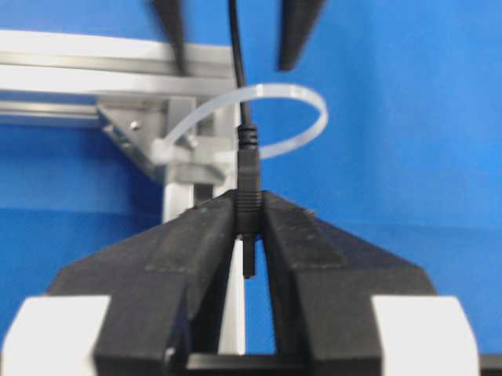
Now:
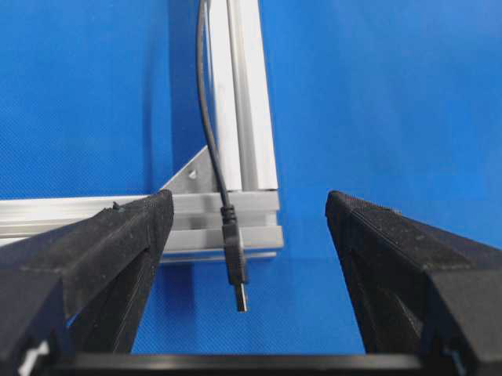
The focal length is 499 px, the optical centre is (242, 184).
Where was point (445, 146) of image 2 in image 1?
out of view
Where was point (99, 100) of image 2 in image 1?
out of view
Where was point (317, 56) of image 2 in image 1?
out of view
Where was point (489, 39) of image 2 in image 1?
out of view
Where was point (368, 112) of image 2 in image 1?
out of view
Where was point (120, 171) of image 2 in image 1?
out of view
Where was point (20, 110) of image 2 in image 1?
out of view
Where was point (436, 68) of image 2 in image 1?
out of view
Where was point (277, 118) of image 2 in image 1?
out of view
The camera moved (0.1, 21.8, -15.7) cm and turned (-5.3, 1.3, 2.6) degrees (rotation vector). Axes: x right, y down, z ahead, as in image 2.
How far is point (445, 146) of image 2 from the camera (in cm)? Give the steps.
In image 1: out of view, so can't triangulate
Depth ≈ 30.5 cm
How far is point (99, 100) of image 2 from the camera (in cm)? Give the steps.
In image 1: out of view, so can't triangulate
Depth ≈ 28.2 cm
